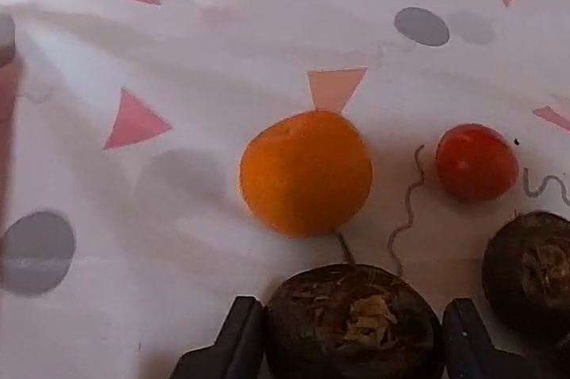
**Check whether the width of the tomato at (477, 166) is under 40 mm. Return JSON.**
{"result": true}

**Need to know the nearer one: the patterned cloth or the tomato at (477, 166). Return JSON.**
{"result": "tomato"}

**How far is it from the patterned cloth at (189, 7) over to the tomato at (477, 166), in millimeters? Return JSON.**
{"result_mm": 157}

